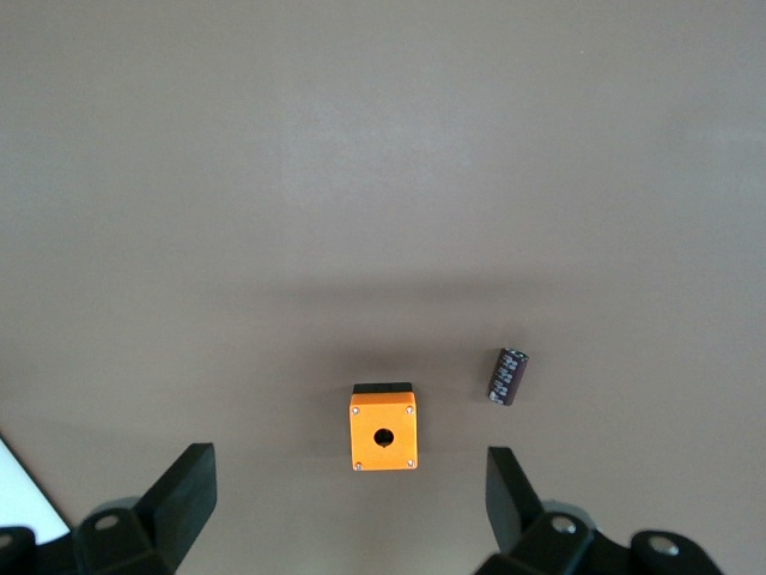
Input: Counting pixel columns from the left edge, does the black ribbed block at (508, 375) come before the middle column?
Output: no
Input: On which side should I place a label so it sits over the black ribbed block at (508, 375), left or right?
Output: right
